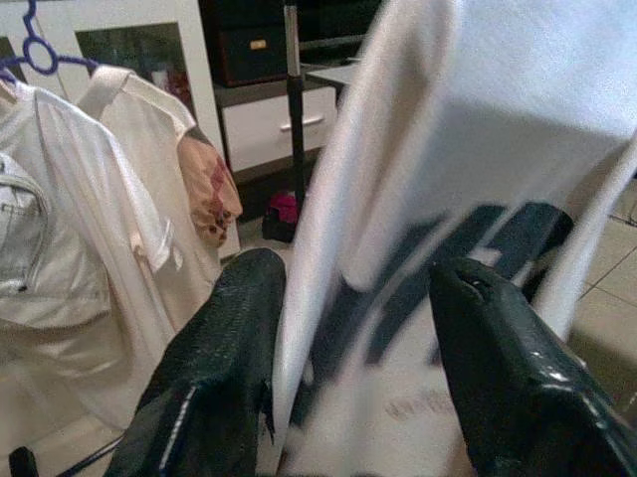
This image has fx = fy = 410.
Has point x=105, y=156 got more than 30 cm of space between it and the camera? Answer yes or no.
yes
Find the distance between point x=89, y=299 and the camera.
approx. 53.6 cm
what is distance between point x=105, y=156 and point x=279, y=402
approx. 48.6 cm
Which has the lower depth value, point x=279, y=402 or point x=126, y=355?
point x=279, y=402
